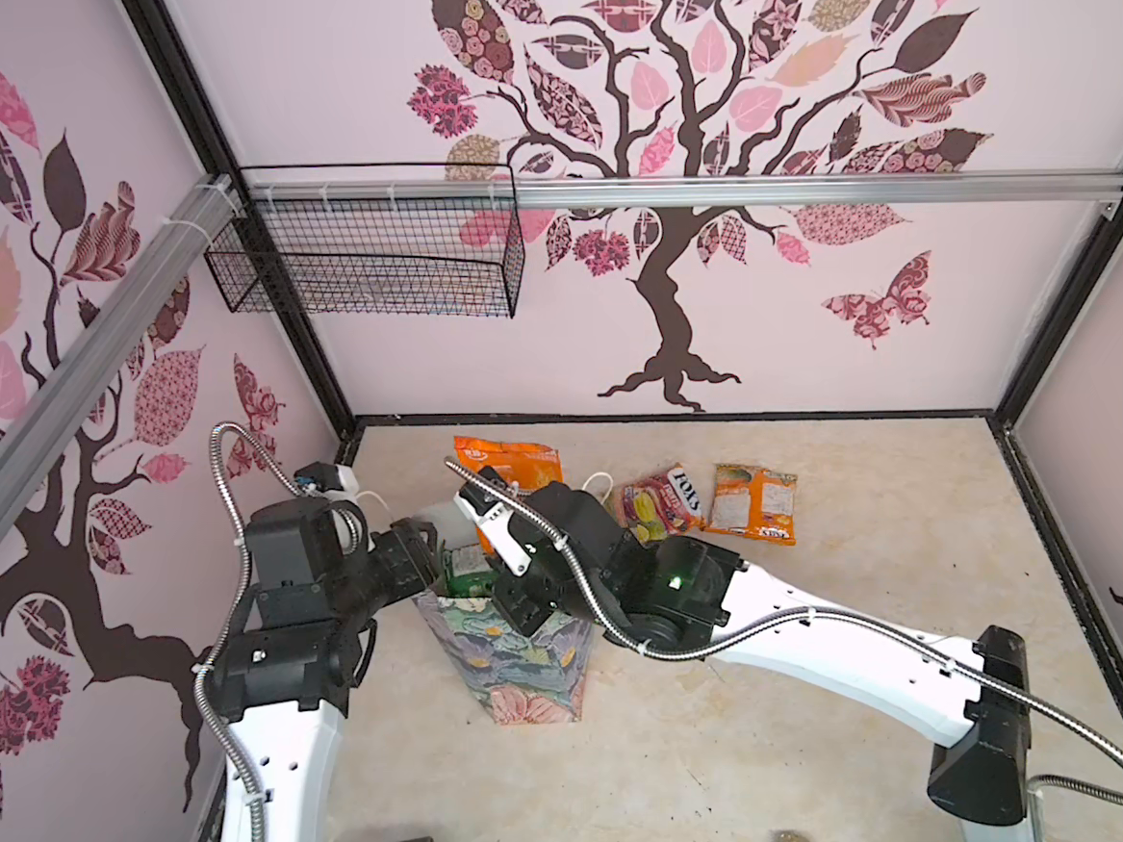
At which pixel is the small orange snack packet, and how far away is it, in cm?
(762, 503), 108.0 cm
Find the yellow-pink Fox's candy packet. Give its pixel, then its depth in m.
(659, 505), 1.064 m
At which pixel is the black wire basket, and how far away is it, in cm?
(341, 236), 96.1 cm
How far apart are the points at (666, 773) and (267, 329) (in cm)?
84.2
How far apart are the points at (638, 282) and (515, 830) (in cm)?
77.9
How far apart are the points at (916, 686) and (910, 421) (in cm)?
85.7
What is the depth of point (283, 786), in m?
0.434
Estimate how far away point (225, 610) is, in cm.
52.4
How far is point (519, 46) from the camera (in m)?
0.813
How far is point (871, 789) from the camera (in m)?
0.847
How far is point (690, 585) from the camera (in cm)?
50.4
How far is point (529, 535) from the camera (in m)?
0.501
